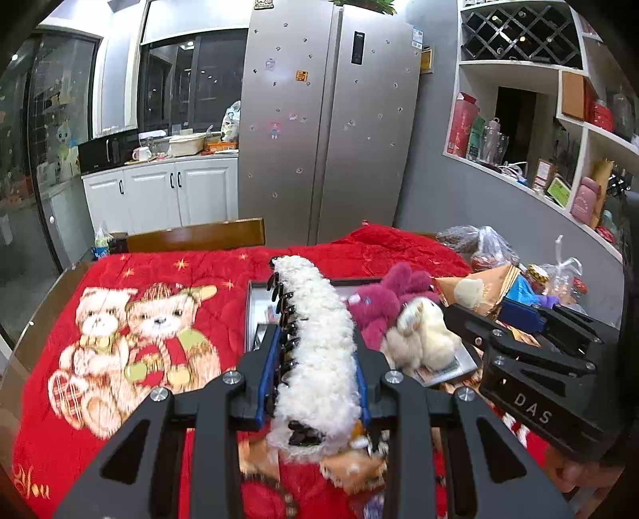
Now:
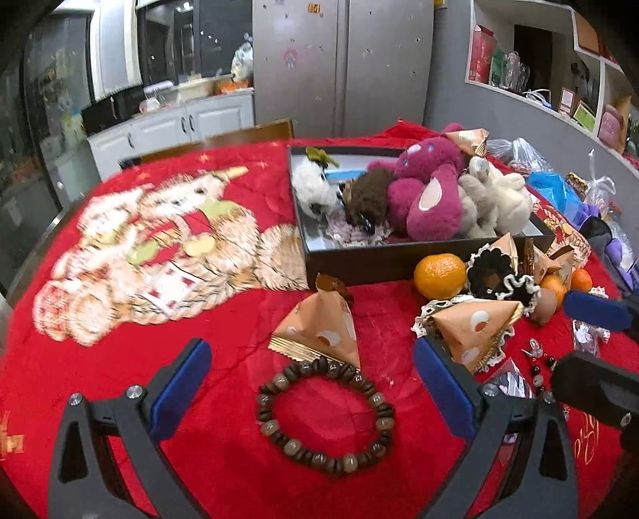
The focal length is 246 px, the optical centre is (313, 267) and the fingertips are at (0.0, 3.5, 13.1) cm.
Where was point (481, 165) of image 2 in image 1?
[408, 323]
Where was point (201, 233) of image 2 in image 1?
[179, 364]
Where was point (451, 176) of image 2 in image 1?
[378, 333]
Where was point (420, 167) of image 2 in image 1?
[355, 321]
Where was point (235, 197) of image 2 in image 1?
[205, 328]
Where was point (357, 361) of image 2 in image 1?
[278, 477]
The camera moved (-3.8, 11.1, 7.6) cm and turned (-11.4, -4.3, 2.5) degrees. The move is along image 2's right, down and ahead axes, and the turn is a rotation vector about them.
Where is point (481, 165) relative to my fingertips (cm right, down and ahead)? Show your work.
Match in image 1: (408, 323)
Lens distortion: too large to triangulate
Estimated depth ≈ 19.2 cm
Right of the camera ≈ 17.2 cm
Down from the camera ≈ -10.4 cm
Offset = (right, down, depth) − fingertips = (17.2, -10.4, 19.2) − (0.0, 3.5, 13.1) = (17.2, -13.9, 6.1) cm
Is that point where the fingertips would close? no
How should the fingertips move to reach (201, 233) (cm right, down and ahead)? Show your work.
Match in image 1: (179, 364)
Lens distortion: too large to triangulate
Estimated depth ≈ 22.7 cm
Right of the camera ≈ -11.2 cm
Down from the camera ≈ -3.3 cm
Offset = (right, down, depth) − fingertips = (-11.2, -3.3, 22.7) − (0.0, 3.5, 13.1) = (-11.2, -6.8, 9.6) cm
Is that point where the fingertips would close? no
